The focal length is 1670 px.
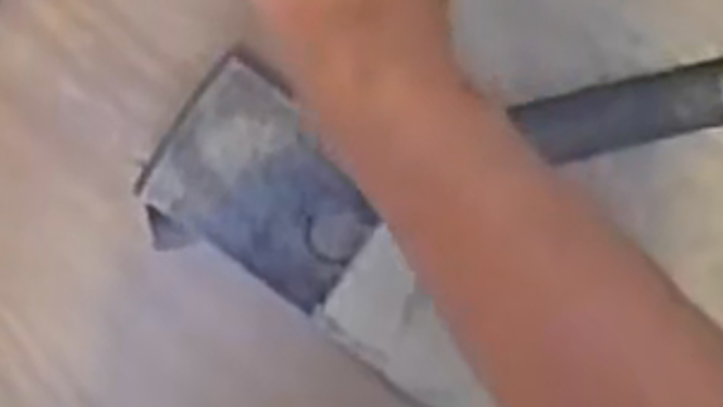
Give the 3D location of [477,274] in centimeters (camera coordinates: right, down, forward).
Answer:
(2.5, 1.5, 36.5)

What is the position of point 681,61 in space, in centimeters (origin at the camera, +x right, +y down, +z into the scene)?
(9.8, -4.4, 50.8)

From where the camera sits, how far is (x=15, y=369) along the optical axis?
524 millimetres

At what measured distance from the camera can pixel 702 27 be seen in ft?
1.665

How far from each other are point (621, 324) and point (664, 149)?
7.22 inches

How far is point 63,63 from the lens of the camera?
514 mm

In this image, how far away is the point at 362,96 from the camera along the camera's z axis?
0.369 metres

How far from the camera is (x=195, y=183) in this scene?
0.508 metres

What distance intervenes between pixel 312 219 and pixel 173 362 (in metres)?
0.062

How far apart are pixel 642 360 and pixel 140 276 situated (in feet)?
0.729

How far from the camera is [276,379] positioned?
51.4 centimetres

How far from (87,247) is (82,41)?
63mm

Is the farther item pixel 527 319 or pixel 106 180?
pixel 106 180

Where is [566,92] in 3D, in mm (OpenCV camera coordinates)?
(63, -34, 508)

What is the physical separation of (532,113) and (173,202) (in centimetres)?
11.2

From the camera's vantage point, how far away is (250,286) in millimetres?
513

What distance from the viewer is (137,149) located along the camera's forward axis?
0.514 meters

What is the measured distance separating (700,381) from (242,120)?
209 mm

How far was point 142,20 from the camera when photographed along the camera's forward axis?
1.682 ft
